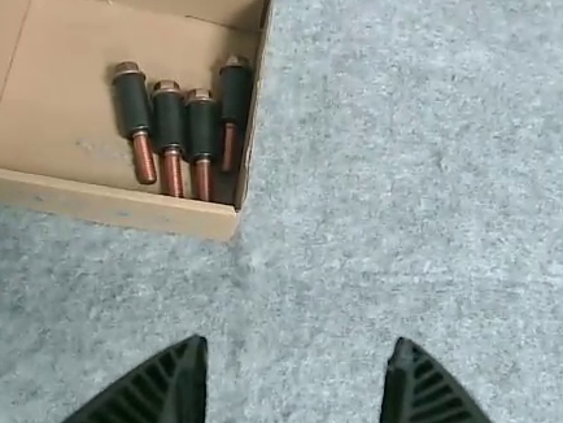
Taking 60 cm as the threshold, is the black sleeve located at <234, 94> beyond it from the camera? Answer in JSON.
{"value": false}

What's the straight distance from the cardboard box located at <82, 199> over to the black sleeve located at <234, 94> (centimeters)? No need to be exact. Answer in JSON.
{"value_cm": 11}

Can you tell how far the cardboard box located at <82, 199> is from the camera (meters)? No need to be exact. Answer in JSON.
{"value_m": 0.30}

